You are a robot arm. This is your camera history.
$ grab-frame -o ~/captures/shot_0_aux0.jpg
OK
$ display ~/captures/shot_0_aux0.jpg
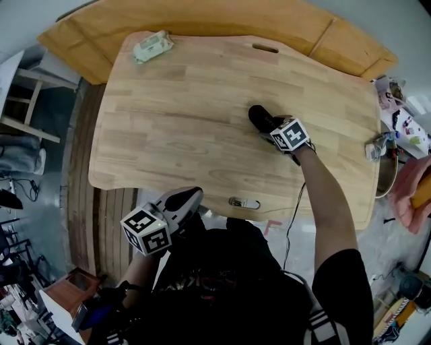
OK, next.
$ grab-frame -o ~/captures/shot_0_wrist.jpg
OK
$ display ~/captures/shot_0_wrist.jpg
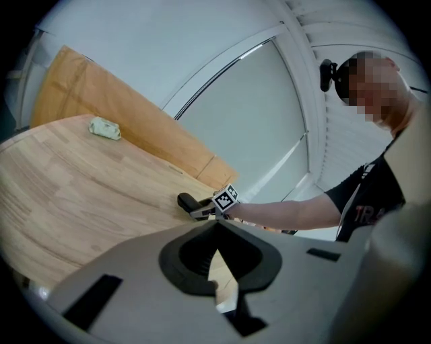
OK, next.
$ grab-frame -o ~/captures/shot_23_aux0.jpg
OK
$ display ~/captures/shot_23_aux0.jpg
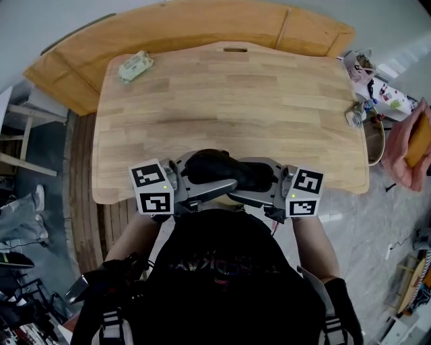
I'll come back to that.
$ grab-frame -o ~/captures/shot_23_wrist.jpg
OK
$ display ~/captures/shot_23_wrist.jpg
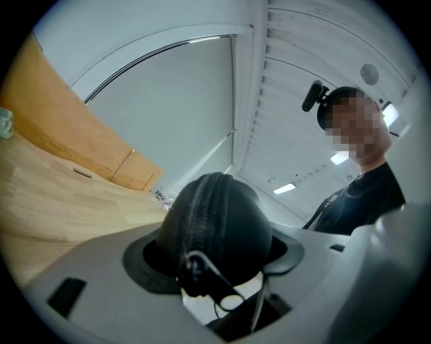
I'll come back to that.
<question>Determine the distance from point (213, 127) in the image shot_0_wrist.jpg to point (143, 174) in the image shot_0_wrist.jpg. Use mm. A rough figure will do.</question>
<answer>740 millimeters.</answer>
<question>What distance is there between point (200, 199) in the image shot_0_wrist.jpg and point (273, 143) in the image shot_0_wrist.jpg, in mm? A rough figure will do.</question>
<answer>1418 millimeters.</answer>
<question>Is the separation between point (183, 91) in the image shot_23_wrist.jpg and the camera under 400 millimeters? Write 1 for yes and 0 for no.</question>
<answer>0</answer>
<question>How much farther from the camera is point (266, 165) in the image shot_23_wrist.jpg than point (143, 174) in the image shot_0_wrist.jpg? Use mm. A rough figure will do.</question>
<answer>2644 millimeters.</answer>
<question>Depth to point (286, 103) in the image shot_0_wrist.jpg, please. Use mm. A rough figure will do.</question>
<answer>1130 millimeters.</answer>
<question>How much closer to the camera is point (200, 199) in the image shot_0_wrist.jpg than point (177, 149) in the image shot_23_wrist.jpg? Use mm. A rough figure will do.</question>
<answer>623 millimeters.</answer>
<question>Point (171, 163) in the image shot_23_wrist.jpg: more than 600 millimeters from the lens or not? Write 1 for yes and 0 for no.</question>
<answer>1</answer>
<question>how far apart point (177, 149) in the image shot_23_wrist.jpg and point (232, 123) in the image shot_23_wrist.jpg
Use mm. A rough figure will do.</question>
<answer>1395 millimeters.</answer>
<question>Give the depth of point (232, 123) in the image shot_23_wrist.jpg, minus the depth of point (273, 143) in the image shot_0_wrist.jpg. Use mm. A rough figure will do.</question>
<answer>631 millimeters.</answer>
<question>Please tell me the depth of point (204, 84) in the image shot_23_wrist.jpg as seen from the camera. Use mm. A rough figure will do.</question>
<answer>937 millimeters.</answer>
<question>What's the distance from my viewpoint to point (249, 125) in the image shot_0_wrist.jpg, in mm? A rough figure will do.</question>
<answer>1086 millimeters.</answer>
